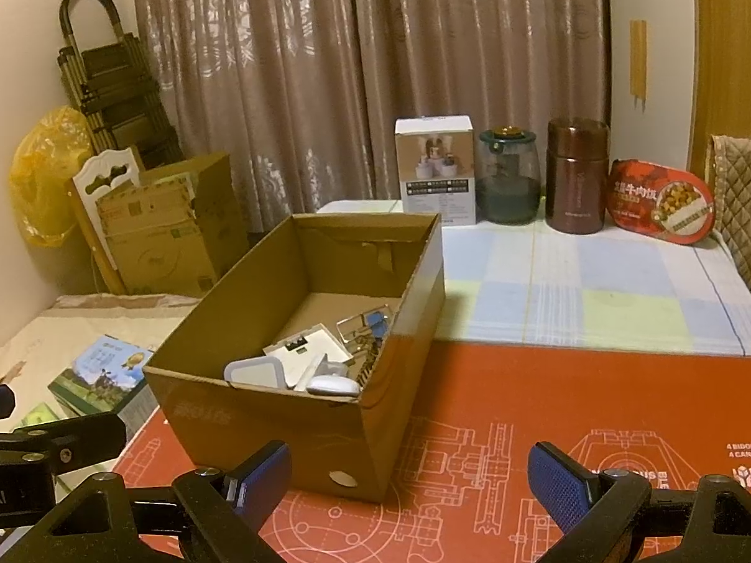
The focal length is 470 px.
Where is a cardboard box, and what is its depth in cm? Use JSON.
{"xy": [434, 150], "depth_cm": 74.8}
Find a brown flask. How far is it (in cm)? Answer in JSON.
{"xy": [575, 141], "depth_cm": 69.3}
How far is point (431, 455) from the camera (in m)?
0.436
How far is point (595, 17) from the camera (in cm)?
122.1
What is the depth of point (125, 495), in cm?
7.3
